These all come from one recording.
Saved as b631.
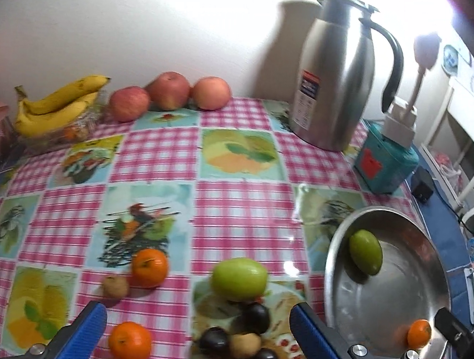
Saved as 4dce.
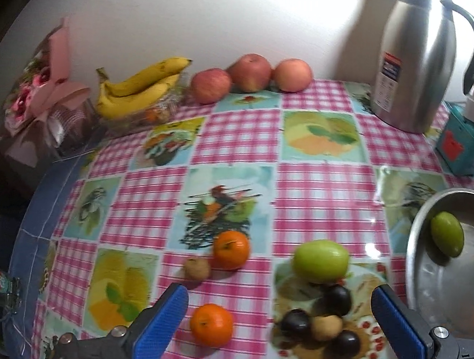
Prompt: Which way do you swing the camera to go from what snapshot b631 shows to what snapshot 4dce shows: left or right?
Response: Left.

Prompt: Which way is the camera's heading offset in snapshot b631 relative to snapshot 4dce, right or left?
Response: Right.

